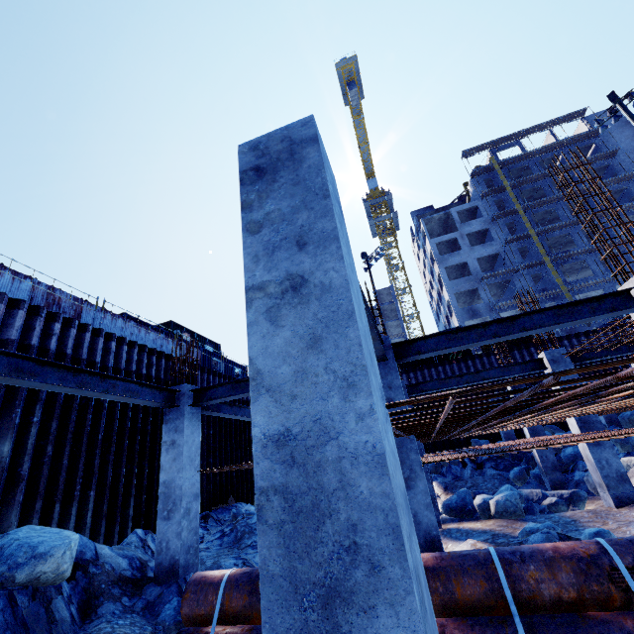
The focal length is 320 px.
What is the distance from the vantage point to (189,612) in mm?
4793

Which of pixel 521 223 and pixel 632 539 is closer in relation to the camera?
pixel 632 539

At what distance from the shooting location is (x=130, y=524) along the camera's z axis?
10.4 m

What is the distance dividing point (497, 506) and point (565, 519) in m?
1.51

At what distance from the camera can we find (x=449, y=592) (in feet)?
13.0

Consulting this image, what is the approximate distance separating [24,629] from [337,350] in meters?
6.39

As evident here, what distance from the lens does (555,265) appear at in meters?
37.8

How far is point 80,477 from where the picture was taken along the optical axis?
368 inches

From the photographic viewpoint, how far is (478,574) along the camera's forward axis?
3.98 meters

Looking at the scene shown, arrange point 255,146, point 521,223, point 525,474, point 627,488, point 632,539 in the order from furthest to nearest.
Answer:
1. point 521,223
2. point 525,474
3. point 627,488
4. point 632,539
5. point 255,146

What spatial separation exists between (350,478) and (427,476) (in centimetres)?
1002

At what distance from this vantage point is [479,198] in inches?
1734

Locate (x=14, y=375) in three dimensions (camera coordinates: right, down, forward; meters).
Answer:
(-4.45, 0.87, 4.66)

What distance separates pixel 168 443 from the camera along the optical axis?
731 cm

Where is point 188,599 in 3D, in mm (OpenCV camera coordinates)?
(-1971, 4346, 4871)

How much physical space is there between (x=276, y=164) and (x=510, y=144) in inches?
2247

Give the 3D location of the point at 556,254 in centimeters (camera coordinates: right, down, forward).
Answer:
(2884, -758, 3822)

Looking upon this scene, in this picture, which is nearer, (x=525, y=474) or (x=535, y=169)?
(x=525, y=474)

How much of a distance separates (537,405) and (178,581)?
7032 mm

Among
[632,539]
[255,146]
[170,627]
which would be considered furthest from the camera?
[170,627]

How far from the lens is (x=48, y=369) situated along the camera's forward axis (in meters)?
5.12

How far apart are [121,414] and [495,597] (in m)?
11.8
